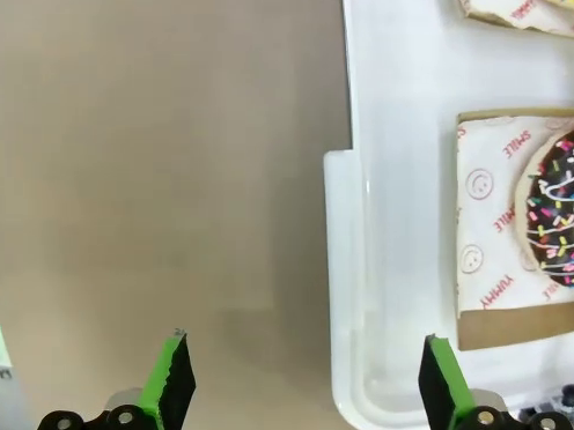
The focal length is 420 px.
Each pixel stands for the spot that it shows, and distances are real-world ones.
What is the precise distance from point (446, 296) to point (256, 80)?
0.556ft

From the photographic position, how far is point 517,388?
0.238 m

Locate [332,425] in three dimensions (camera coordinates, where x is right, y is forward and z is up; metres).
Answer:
(0.033, 0.271, -0.150)

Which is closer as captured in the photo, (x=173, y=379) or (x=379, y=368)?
(x=173, y=379)

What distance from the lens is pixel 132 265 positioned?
255 mm

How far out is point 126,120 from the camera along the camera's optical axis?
0.237m

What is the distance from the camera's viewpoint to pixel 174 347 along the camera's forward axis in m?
0.127

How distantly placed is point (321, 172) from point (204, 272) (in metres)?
0.093

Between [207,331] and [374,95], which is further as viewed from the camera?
[207,331]

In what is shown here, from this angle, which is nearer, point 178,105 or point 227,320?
point 178,105

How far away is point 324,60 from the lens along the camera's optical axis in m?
0.225

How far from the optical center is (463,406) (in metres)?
0.091

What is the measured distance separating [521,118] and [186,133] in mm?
195

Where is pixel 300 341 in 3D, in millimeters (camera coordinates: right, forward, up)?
(9, 259, -81)

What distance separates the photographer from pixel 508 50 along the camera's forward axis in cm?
20.8

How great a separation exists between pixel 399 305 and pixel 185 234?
0.136 metres

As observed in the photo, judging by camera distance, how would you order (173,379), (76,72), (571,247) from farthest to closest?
(76,72), (571,247), (173,379)

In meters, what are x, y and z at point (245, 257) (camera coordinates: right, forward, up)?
(-0.025, 0.250, -0.025)

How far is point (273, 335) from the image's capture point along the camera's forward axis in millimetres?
259

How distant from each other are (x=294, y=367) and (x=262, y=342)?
0.090 ft

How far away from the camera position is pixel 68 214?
0.251 metres

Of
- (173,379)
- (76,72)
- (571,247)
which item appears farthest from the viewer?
(76,72)
